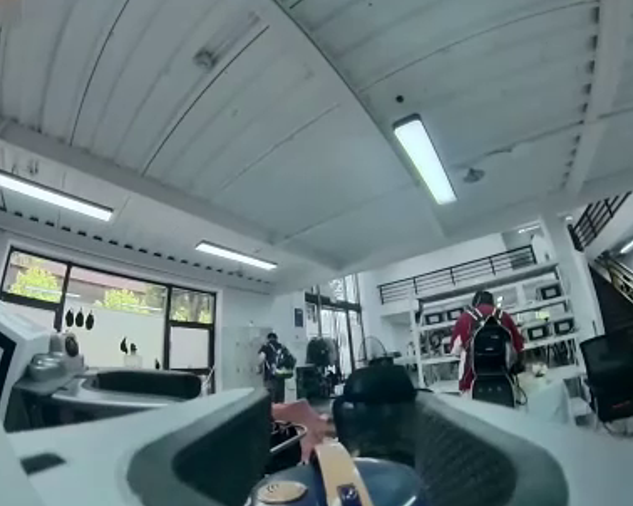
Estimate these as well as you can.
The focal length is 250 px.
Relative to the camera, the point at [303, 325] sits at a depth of 531.7 centimetres.
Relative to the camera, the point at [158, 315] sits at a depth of 393.0 centimetres.
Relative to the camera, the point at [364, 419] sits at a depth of 101.0 centimetres.
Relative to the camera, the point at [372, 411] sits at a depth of 101.6 centimetres.
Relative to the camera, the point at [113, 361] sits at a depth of 313.3 centimetres.
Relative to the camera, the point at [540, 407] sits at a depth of 136.0 centimetres.
